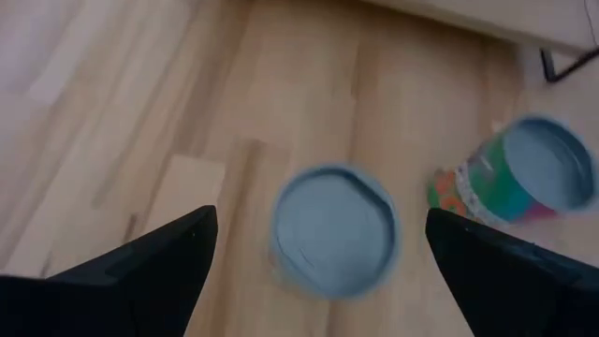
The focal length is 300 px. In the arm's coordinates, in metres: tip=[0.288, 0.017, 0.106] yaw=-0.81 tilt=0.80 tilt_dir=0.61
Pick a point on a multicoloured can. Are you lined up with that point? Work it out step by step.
Multicoloured can: pixel (525, 181)
Where the gripper would land if it went straight down: (312, 244)
Error right in the image ≈ 0.128 m
Error up in the image ≈ 0.041 m
Image right, in the arm's axes = (cos(yaw), sin(yaw)) = (cos(-0.81), sin(-0.81)) = (0.689, -0.724)
Image up, in the arm's axes = (-sin(yaw), cos(yaw)) = (0.724, 0.689)
Move = error right · image right + error up · image up = 0.128 · (0.689, -0.724) + 0.041 · (0.724, 0.689) = (0.118, -0.064) m
Goal = tip + move = (0.288, 0.017) + (0.118, -0.064) = (0.406, -0.047) m
Length of the move = √(0.118² + (-0.064)²) = 0.134 m
Lined up (within 0.02 m)? 0.134 ≥ 0.02, so no
